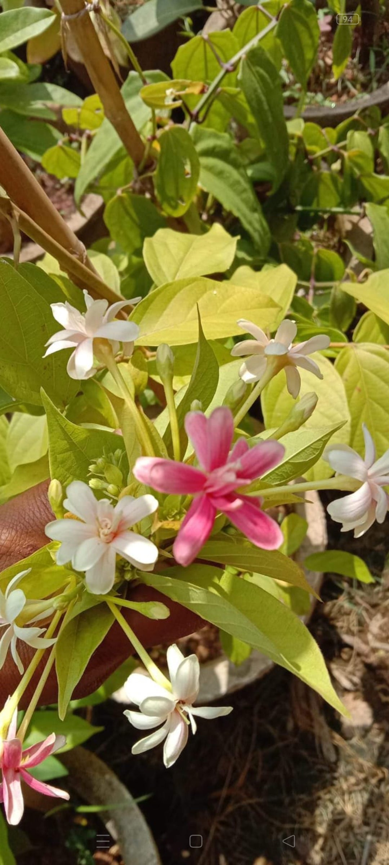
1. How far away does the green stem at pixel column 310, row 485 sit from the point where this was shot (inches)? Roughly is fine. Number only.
10
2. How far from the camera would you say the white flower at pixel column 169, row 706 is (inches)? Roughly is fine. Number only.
9
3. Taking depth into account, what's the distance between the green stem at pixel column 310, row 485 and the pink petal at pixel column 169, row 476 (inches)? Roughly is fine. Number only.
3
